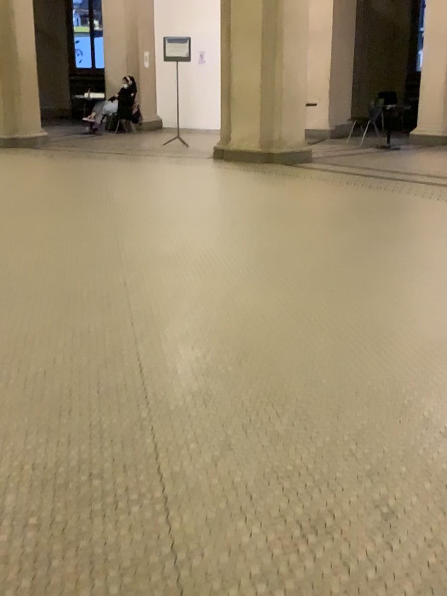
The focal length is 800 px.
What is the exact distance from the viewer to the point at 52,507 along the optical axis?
2564 millimetres

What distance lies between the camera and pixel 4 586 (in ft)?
7.16

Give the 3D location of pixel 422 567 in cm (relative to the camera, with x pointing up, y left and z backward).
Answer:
(-77, -56, -224)

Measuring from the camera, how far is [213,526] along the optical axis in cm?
246

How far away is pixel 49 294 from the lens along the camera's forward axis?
15.7 ft

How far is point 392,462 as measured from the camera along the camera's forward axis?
2.84m

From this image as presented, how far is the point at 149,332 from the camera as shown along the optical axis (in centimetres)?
418

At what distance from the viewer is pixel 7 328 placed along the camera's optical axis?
13.9 feet

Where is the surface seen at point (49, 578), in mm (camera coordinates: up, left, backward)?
(-773, 480, -2214)

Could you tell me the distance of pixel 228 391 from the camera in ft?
11.3

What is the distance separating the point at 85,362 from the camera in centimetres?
379

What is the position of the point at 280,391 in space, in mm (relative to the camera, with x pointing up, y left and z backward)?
(-408, -247, -3439)
